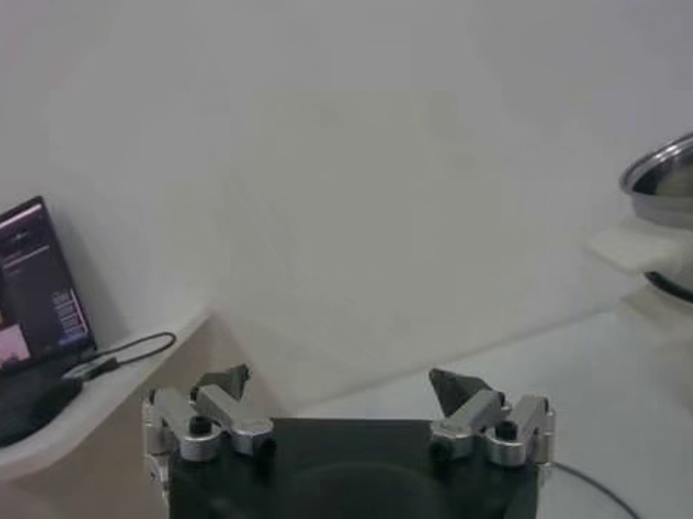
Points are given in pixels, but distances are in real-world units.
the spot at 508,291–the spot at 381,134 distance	0.27 metres
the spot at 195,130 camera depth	0.65 metres
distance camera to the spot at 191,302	0.70 metres
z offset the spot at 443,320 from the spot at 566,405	0.17 metres
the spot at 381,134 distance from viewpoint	0.62 metres
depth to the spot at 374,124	0.62 metres
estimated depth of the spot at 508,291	0.64 metres
